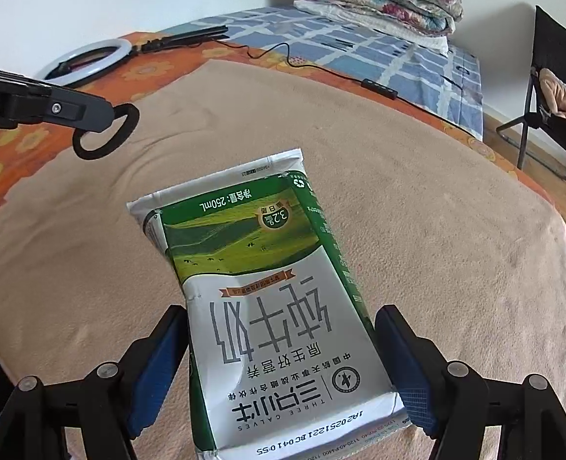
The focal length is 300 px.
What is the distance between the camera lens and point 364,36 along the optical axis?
2.838 feet

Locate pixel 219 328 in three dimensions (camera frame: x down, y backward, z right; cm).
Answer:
(3.4, -9.9, -2.2)

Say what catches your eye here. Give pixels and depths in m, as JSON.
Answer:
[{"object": "milk carton", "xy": [268, 310], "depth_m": 0.106}]

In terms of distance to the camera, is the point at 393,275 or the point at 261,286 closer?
the point at 261,286

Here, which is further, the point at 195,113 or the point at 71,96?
the point at 195,113

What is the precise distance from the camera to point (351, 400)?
8.3 cm

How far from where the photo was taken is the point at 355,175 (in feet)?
1.031

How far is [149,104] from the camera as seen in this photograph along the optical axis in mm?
373

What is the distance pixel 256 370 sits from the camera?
0.093 m

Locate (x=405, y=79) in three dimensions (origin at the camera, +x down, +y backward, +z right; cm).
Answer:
(-36.0, -61.8, 29.2)

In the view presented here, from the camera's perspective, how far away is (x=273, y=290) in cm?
11.1

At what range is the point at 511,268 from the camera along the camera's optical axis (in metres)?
0.261

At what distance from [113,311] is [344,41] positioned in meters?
0.919

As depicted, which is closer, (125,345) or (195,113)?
(125,345)

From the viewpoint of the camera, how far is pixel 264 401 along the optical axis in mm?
86

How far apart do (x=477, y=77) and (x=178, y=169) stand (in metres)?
1.091

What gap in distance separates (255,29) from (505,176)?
769 mm

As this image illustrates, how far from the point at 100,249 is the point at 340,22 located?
1.203 metres
